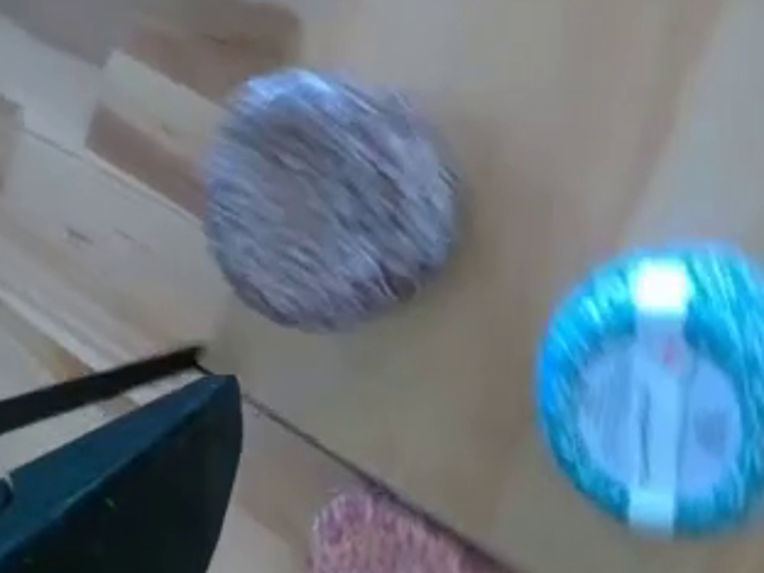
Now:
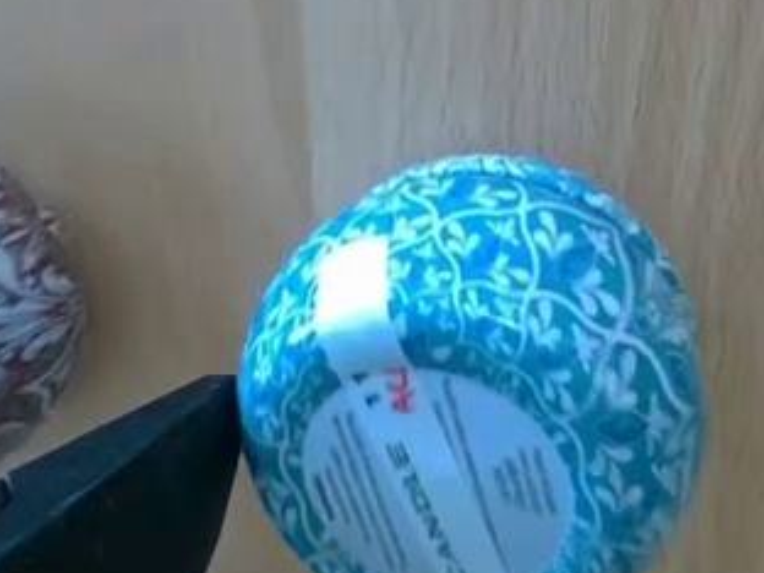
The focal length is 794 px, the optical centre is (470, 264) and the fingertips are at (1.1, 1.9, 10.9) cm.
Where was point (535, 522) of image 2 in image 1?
[707, 459]
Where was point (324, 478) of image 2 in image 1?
[595, 390]
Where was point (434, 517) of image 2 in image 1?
[648, 435]
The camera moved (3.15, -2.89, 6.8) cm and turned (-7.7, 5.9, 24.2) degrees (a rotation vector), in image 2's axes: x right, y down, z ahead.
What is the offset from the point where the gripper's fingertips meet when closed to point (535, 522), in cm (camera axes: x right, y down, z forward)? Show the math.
In image 1: (707, 459)
Lens distortion: small
Corrected for the turn = (707, 459) rotated by (7.7, -5.9, -24.2) degrees = (654, 256)
Shift in y = 256 − 522 = -266 px
Pixels from centre = 256 − 264 = -8 px
Depth = (focal length × move down − pixels from centre × move ahead) ÷ shift = (794 × (-2.89) − (-8) × 6.8) ÷ (-266) = (-2294.66 − (-54.4)) ÷ (-266) = -2240.26 ÷ (-266) = 8.4 cm
Right of the camera = (x − centre x) × depth ÷ focal length = (535 − 470) × 8.4 ÷ 794 = 0.7 cm
Down from the camera = (y − centre y) × depth ÷ focal length = (522 − 264) × 8.4 ÷ 794 = 2.7 cm
From the fingertips = (right, down, depth) − fingertips = (0.7, 2.7, 8.4) − (1.1, 1.9, 10.9) = (-0.4, 0.8, -2.5) cm
Between the fingers? maybe
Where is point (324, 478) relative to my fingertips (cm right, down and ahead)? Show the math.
In image 1: (595, 390)
Lens distortion: small
Corrected for the turn = (595, 390) rotated by (7.7, -5.9, -24.2) degrees = (532, 240)
Shift in y = 240 − 478 = -238 px
Pixels from centre = 240 − 264 = -24 px
Depth = (focal length × move down − pixels from centre × move ahead) ÷ shift = (794 × (-2.89) − (-24) × 6.8) ÷ (-238) = (-2294.66 − (-163.2)) ÷ (-238) = -2131.46 ÷ (-238) = 9.0 cm
Right of the camera = (x − centre x) × depth ÷ focal length = (324 − 470) × 9.0 ÷ 794 = -1.7 cm
Down from the camera = (y − centre y) × depth ÷ focal length = (478 − 264) × 9.0 ÷ 794 = 2.4 cm
From the fingertips = (right, down, depth) − fingertips = (-1.7, 2.4, 9.0) − (1.1, 1.9, 10.9) = (-2.8, 0.5, -1.9) cm
Between the fingers? maybe
